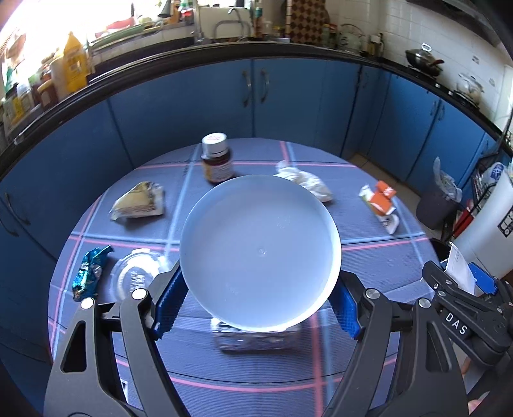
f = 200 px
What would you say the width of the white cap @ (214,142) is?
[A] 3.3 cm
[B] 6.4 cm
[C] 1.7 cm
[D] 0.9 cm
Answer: [A] 3.3 cm
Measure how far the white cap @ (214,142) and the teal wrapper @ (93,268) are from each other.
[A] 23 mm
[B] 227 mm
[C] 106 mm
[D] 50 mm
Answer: [B] 227 mm
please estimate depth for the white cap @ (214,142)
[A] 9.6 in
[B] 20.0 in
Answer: [A] 9.6 in
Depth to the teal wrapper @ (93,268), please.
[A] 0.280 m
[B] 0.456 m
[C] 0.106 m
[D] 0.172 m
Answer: [D] 0.172 m
